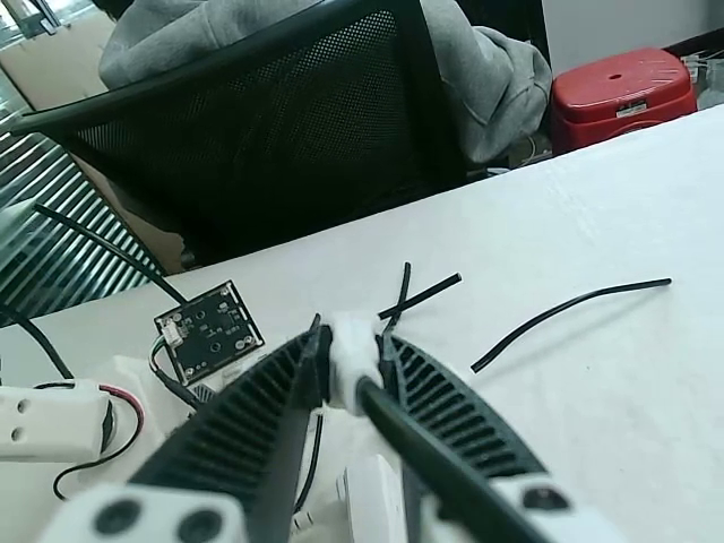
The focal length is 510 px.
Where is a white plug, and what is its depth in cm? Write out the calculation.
Pixel: (49, 424)
Edge pixels: (54, 388), (54, 462)
Apparent span = 462 - 388 = 74 px
Actual span ≈ 3.2 cm
Depth = focal length × actual span / apparent span = 510 × 3.2 / 74 = 22.1 cm
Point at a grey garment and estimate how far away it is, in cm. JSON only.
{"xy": [496, 76], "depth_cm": 56.0}
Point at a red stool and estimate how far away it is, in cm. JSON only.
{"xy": [612, 96], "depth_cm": 84.0}
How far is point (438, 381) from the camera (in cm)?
10.7
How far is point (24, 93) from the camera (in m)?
0.741
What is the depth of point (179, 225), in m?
0.654
